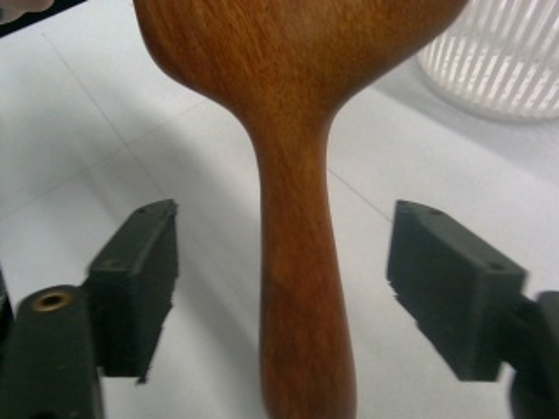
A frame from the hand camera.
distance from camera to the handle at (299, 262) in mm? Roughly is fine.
89
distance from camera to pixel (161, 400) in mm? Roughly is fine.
173
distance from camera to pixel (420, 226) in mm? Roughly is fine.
90
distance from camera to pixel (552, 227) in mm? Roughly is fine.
208
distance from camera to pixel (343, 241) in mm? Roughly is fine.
214
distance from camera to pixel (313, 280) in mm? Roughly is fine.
89
